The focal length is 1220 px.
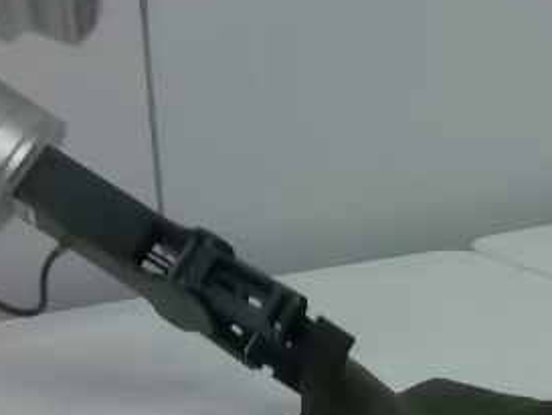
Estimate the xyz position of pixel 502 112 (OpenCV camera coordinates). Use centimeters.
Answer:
(17.8, -7.5, 95.0)

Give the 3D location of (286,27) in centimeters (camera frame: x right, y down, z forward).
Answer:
(0.7, -12.8, 86.9)

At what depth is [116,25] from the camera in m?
0.82

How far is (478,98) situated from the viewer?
94.0 centimetres

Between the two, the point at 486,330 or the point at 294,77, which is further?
the point at 294,77

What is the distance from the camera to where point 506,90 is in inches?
37.33

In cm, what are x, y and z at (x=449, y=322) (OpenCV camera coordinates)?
(10.2, 6.8, 71.5)

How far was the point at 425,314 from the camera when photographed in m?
0.73

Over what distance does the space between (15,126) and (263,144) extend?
1.138ft

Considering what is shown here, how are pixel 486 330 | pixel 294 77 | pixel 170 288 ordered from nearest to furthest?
pixel 170 288 < pixel 486 330 < pixel 294 77

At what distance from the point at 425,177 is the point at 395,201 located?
0.03 m

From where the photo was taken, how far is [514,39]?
942 mm

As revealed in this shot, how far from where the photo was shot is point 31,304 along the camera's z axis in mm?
833

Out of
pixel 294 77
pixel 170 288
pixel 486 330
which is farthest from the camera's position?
pixel 294 77

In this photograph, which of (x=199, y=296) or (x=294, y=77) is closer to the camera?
(x=199, y=296)

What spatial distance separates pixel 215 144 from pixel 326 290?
0.14 m

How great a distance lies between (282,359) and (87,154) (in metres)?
0.33

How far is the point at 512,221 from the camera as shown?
3.192ft

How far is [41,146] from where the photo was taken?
0.56 m

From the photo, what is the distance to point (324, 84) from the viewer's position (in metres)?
0.89

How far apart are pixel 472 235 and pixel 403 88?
0.443 ft

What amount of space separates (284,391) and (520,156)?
42.0cm

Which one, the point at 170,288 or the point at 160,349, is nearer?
the point at 170,288
